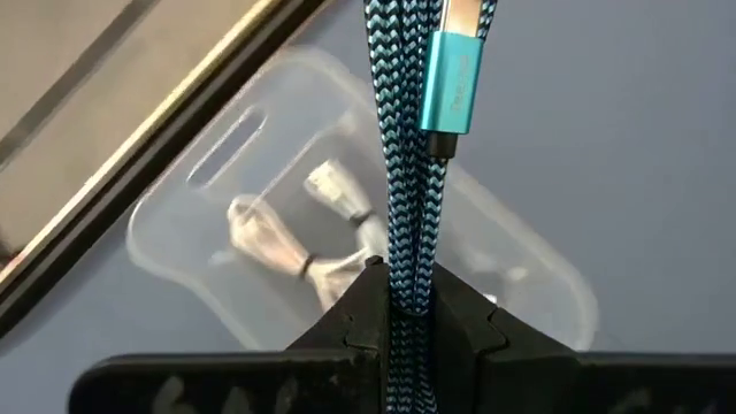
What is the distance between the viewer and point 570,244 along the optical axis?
25.5 cm

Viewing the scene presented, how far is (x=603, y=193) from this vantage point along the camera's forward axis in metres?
0.25

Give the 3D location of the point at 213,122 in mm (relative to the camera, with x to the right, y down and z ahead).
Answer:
(-129, -72, 302)

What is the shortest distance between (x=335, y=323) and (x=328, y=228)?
0.22 meters

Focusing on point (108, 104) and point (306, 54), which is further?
point (108, 104)

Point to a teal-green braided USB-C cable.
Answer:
(401, 173)

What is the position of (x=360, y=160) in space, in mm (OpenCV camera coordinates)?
(-8, -39, 289)

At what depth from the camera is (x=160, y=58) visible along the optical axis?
1.38 meters

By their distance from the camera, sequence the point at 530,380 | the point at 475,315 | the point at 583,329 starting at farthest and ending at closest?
the point at 583,329
the point at 475,315
the point at 530,380

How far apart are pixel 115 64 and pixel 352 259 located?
1.62 metres

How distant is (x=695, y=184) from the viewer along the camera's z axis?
24.3cm

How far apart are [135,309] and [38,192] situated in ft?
4.92

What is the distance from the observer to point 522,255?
10.25 inches

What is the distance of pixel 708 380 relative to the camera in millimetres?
35

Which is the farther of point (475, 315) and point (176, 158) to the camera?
point (176, 158)

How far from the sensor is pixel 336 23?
30.3 centimetres

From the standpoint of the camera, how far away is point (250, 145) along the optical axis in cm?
30.1

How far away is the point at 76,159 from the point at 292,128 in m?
1.49
